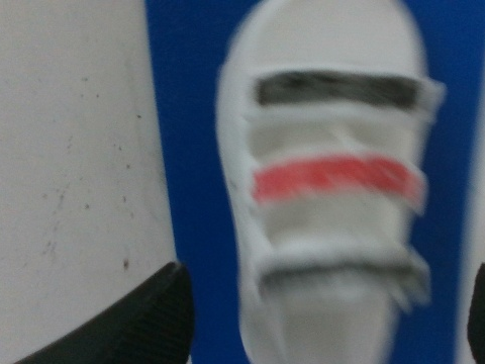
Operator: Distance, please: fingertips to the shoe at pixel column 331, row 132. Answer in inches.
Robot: 2.0
